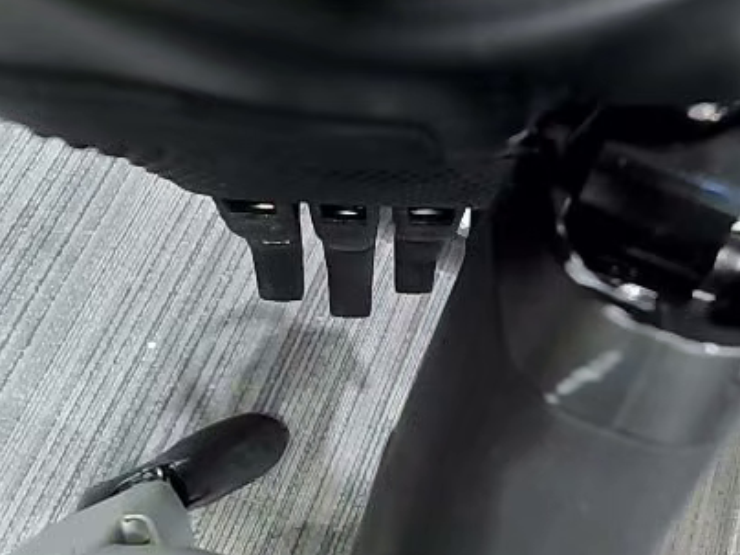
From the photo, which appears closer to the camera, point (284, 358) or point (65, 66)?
point (65, 66)

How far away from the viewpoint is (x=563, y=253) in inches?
2.66

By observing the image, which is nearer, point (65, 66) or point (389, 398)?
point (65, 66)

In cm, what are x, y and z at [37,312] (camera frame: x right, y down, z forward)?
(-32.6, 3.6, 58.1)

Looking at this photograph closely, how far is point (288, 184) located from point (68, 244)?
23.41 inches

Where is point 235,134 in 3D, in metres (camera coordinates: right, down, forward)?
(-0.015, -0.016, 0.064)

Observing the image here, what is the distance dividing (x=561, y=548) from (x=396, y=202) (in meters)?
0.057

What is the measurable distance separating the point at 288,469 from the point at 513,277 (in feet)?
1.931

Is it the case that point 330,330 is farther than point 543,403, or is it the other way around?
point 330,330

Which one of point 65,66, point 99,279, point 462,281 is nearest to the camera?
point 65,66

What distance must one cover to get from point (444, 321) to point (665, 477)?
0.127 feet

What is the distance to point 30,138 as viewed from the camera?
23.80 inches

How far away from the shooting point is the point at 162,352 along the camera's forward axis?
0.600m

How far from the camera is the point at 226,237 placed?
2.078ft

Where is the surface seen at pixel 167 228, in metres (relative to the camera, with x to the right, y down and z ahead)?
(-0.215, -0.052, 0.620)

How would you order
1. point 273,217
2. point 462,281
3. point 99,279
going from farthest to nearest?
point 99,279, point 273,217, point 462,281

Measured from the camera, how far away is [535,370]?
0.070 metres

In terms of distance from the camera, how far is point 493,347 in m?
0.076

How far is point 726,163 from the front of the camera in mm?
62

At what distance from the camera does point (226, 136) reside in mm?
65

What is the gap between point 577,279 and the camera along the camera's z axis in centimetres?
6.6

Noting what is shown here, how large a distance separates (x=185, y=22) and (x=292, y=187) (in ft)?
0.104
